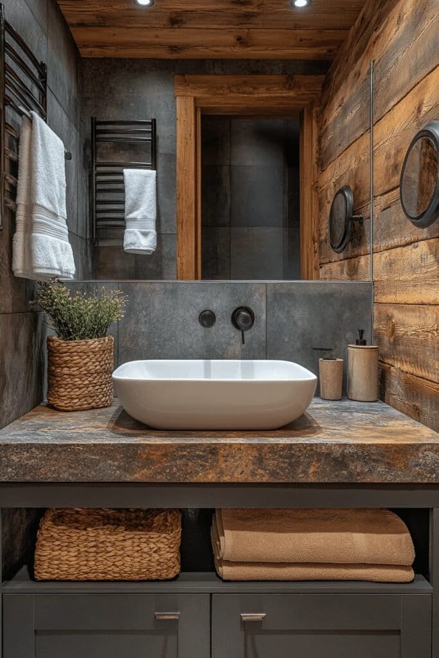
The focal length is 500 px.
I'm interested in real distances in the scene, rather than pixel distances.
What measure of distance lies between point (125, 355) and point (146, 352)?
8 cm

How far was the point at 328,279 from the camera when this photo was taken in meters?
1.84

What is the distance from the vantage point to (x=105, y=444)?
121 cm

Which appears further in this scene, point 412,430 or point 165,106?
point 165,106

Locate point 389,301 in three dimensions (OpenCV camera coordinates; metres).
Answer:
(0.57, -0.09, 1.68)

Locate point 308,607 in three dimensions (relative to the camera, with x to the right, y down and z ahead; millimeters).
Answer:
(227, 707, 1266)

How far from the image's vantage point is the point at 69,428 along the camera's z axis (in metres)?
1.36

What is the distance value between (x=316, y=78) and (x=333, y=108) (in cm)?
12

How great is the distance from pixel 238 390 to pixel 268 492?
266 mm

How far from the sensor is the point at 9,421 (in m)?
1.42

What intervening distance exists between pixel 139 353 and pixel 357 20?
55.7 inches

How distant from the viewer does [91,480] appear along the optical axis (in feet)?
4.02

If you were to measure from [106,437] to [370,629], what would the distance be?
83cm

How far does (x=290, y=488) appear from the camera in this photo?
124cm

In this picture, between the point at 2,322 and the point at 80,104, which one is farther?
the point at 80,104

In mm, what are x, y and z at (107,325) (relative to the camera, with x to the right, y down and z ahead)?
(-370, -12, 1640)

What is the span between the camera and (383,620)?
1.26 m

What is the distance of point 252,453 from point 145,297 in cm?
81

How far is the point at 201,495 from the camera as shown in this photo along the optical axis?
124 cm

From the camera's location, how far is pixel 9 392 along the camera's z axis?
143cm
